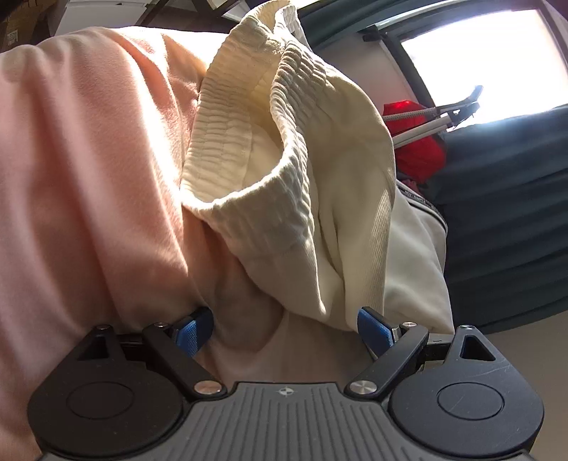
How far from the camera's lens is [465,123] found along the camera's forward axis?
1143 mm

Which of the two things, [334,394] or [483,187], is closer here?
[334,394]

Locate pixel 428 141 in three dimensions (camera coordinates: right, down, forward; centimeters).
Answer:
(66.1, -48.5, 103.4)

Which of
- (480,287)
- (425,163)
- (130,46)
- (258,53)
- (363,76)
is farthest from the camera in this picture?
(480,287)

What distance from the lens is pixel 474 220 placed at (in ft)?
4.518

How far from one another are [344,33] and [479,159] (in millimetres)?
1042

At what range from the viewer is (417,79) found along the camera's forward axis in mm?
1187

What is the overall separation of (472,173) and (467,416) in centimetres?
163.4

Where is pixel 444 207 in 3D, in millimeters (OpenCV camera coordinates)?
(996, -239, 1445)

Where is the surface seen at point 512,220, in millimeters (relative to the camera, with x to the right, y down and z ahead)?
(1457, -165, 1240)

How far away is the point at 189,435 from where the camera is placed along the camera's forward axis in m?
0.042

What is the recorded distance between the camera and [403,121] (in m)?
1.040

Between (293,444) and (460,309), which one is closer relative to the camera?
(293,444)

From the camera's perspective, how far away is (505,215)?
1253mm

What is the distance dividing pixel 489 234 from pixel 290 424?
1867 millimetres

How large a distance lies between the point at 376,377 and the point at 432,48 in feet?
6.018

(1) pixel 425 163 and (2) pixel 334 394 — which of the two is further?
(1) pixel 425 163

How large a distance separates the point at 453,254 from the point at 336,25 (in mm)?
1609

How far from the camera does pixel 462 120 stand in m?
0.766

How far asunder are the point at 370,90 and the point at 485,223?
1099 mm

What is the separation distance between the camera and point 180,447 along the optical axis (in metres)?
0.039

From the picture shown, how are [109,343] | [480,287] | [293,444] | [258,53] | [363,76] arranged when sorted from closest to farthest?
[293,444] → [109,343] → [258,53] → [363,76] → [480,287]

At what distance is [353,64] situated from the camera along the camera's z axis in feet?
4.139
